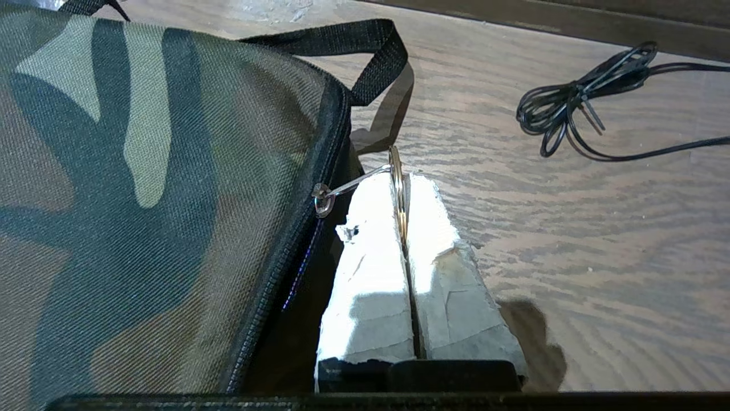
Q1. what is distance of the slider located at (323, 200) to the camera
(Unit: cm) Digits only.
A1. 14.0

Q2. Please report the distance between the lens and pixel (544, 43). (Unit: cm) Digits only.
A2. 31.2

Q3. In three-dimensional space, how far apart are the slider located at (323, 200) and pixel (441, 365) in cm? Digits only.
A3. 8.5

Q4. If I'm looking through this camera, how far away is pixel (424, 283) in cm? Digits only.
A4. 8.5

Q5. What's the camera depth reading for pixel (669, 125) in cm? Digits only.
A5. 28.7

Q6. Need the closer of pixel (441, 365) and pixel (140, 222) to the camera.
A6. pixel (441, 365)

